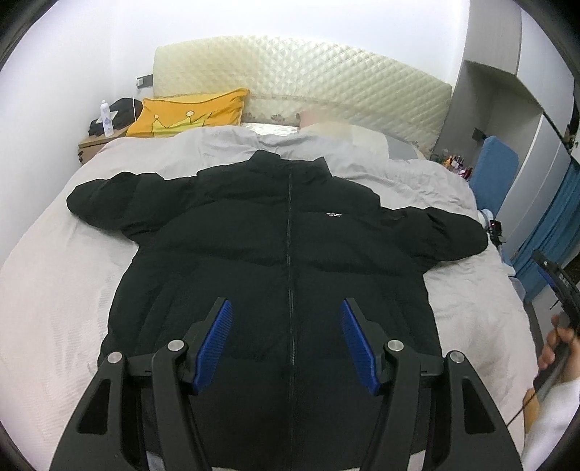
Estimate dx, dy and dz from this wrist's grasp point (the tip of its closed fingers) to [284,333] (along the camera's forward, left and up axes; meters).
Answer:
(0.138, 0.002, -0.081)

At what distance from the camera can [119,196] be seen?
1.311ft

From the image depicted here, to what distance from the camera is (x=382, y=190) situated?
2.132 feet

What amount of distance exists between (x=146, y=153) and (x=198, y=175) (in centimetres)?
38.7

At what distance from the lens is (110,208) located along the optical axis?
0.39 metres

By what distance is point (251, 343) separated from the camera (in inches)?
9.89

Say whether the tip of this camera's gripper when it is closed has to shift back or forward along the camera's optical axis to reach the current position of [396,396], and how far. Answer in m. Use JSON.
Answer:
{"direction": "back", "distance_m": 0.081}

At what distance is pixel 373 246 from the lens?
16.06 inches

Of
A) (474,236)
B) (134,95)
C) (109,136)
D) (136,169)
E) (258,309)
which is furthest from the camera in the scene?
(134,95)

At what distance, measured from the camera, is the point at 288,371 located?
23.3 cm

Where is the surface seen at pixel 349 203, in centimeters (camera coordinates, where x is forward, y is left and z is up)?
(48.9, -14.4, 8.9)

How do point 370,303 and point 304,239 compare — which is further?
point 304,239

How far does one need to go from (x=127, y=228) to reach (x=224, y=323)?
1.360 ft

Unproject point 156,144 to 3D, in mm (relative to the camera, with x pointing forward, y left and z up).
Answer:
(707, 505, 383)

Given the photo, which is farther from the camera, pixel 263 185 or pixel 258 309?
pixel 263 185

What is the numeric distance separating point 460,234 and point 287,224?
46.6 centimetres

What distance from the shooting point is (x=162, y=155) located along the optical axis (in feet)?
2.07

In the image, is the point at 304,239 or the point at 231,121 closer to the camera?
the point at 304,239

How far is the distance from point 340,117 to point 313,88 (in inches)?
8.45

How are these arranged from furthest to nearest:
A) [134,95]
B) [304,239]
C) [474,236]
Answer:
[134,95] > [474,236] > [304,239]

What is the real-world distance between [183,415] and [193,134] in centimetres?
80.6

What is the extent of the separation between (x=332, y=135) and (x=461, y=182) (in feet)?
2.11

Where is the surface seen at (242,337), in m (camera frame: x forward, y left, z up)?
(0.255, 0.053, -0.116)

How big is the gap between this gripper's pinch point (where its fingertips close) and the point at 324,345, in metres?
0.17

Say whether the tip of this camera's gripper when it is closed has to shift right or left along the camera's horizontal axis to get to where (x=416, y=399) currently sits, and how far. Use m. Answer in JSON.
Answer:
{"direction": "right", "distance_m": 0.040}

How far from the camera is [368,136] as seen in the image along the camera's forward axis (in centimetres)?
84.2

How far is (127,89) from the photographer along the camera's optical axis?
0.96m
